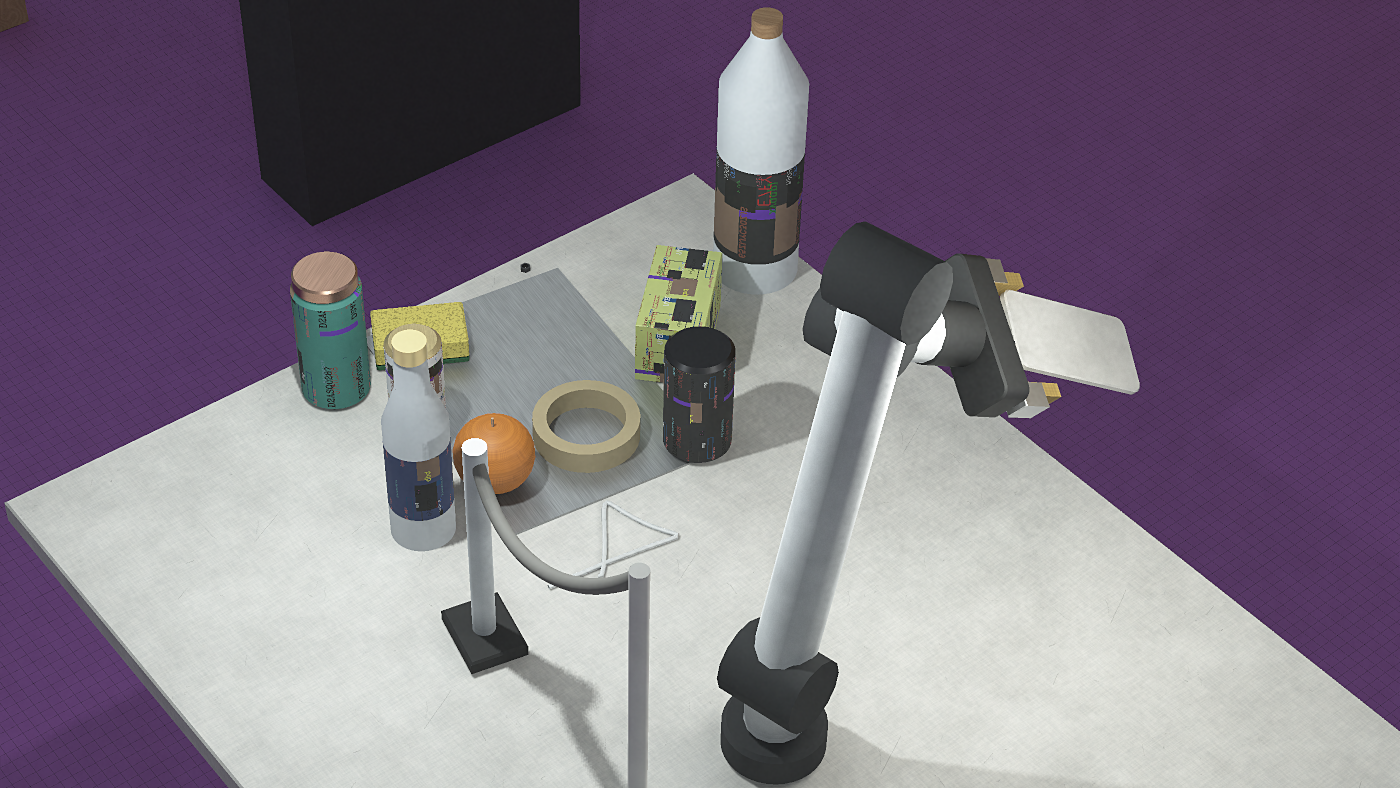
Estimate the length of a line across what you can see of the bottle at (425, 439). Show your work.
Physical size ≈ 5.9 cm
Endpoints: (383, 442), (450, 438)
Size in the image = √((450 - 383)² + (442 - 438)²) = 67 px
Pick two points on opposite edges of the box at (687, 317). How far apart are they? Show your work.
Physical size ≈ 7.5 cm
Endpoints: (640, 307), (715, 323)
Size in the image = √((715 - 640)² + (323 - 307)²) = 77 px
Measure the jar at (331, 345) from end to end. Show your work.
Physical size ≈ 15.7 cm
Endpoints: (321, 252), (339, 408)
Size in the image = √((339 - 321)² + (408 - 252)²) = 157 px
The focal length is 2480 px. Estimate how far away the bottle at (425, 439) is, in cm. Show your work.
Depth = focal length × physical size / size in the image = 2480 × 5.9 / 67 = 218.4 cm
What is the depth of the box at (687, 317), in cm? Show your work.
Depth = focal length × physical size / size in the image = 2480 × 7.5 / 77 = 241.6 cm
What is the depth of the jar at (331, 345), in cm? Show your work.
Depth = focal length × physical size / size in the image = 2480 × 15.7 / 157 = 248.0 cm
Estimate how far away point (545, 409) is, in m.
2.370
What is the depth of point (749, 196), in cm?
245.5
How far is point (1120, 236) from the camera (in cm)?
397.4
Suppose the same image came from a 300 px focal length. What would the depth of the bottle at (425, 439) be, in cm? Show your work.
Depth = focal length × physical size / size in the image = 300 × 5.9 / 67 = 26.4 cm
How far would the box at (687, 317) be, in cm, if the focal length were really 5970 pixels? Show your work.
Depth = focal length × physical size / size in the image = 5970 × 7.5 / 77 = 581.5 cm
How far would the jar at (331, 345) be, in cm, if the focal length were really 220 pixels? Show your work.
Depth = focal length × physical size / size in the image = 220 × 15.7 / 157 = 22.0 cm
